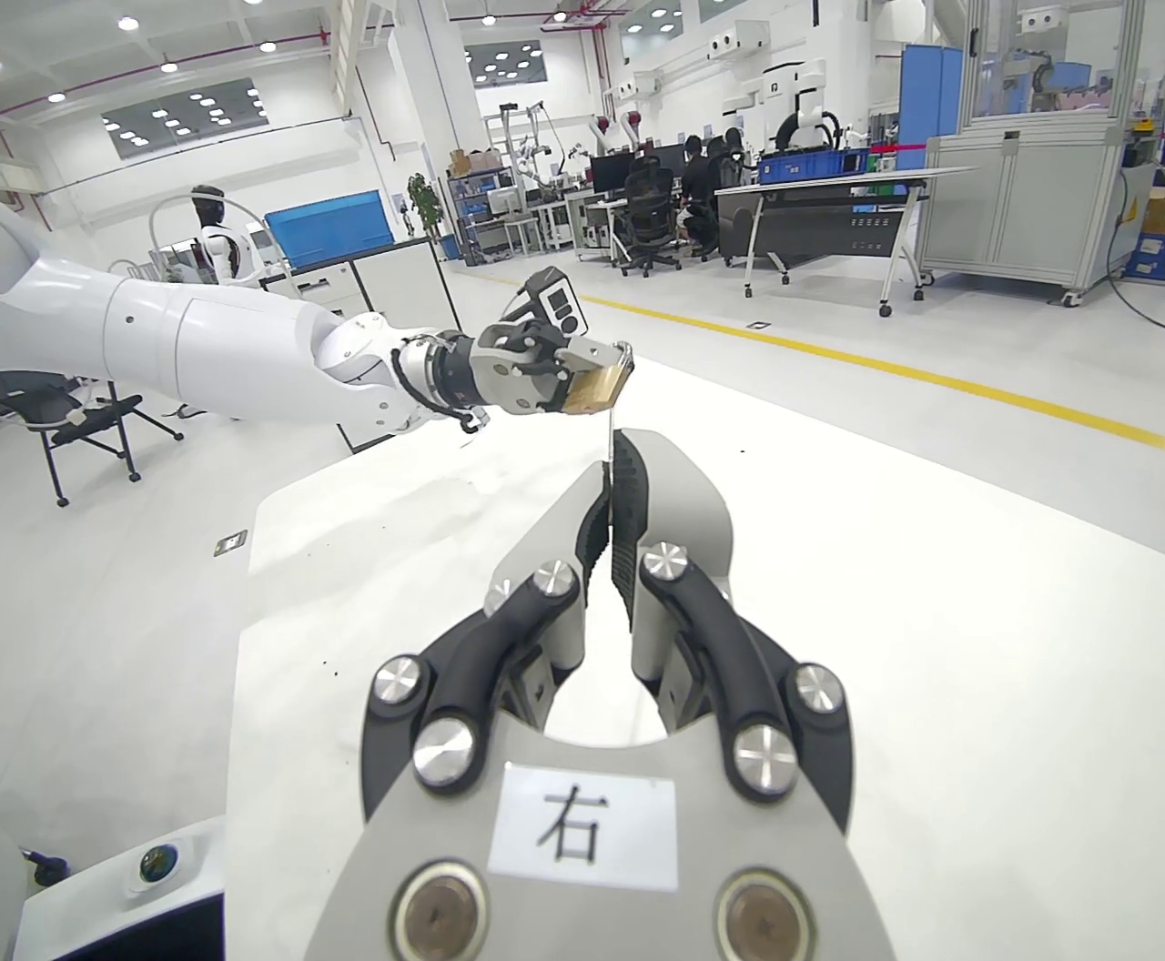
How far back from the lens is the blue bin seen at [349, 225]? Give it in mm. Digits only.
2064
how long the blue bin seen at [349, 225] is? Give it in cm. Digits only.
51.4
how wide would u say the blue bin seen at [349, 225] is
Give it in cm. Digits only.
25.8
